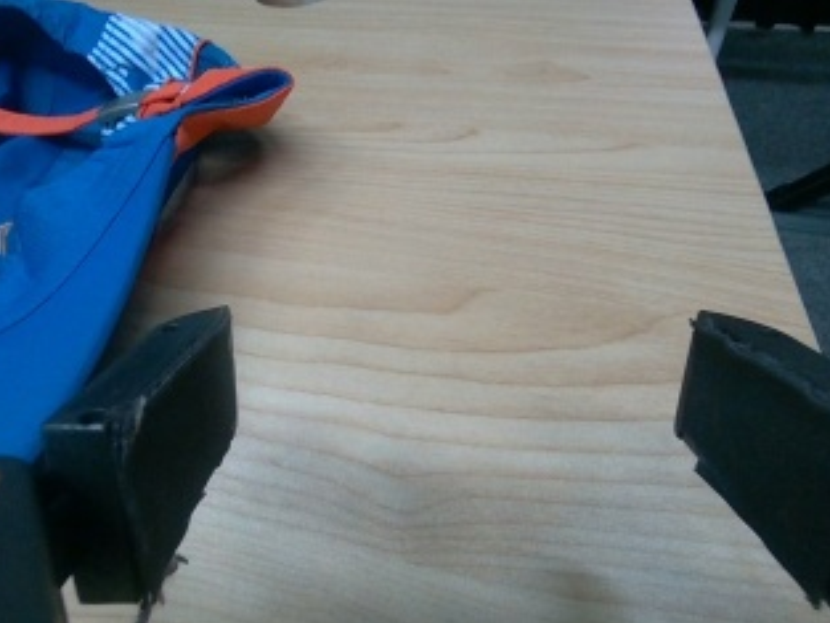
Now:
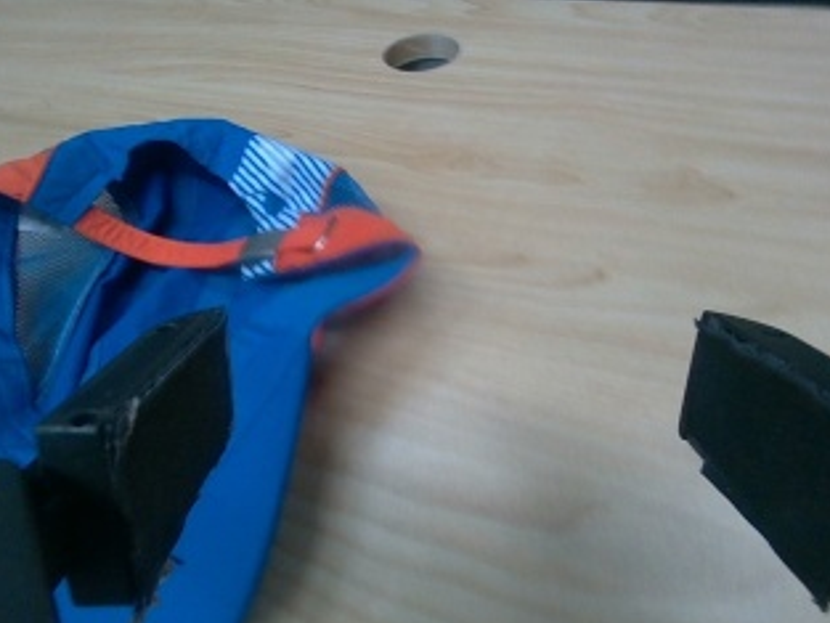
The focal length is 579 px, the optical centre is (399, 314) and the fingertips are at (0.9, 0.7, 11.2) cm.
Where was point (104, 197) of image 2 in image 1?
out of view
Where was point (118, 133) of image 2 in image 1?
out of view
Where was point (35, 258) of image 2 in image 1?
out of view
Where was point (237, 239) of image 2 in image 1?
[95, 107]
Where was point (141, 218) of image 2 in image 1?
out of view
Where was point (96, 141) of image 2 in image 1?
out of view
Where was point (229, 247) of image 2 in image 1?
[86, 115]
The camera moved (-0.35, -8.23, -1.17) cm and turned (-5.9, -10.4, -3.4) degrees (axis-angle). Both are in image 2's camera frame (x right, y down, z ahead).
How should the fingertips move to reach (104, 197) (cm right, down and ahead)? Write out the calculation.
Match in image 1: out of view, so can't triangulate
Depth by eye ≈ 25.8 cm
Right of the camera = (x - centre x) · depth / focal length = (104 - 399) · 25.8 / 579 = -13.1 cm
Down from the camera = (y - centre y) · depth / focal length = (197 - 314) · 25.8 / 579 = -5.2 cm
From the fingertips = (right, down, depth) - fingertips = (-13.1, -5.2, 25.8) - (0.9, 0.7, 11.2) = (-14.0, -5.9, 14.6) cm
Between the fingers? no
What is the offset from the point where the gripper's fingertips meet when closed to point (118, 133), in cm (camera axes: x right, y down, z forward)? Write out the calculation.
Match in image 1: out of view, so can't triangulate
Depth by eye ≈ 26.9 cm
Right of the camera ≈ -13.2 cm
Down from the camera ≈ -8.5 cm
From the fingertips = (right, down, depth) - fingertips = (-13.2, -8.5, 26.9) - (0.9, 0.7, 11.2) = (-14.1, -9.2, 15.7) cm
Between the fingers? no
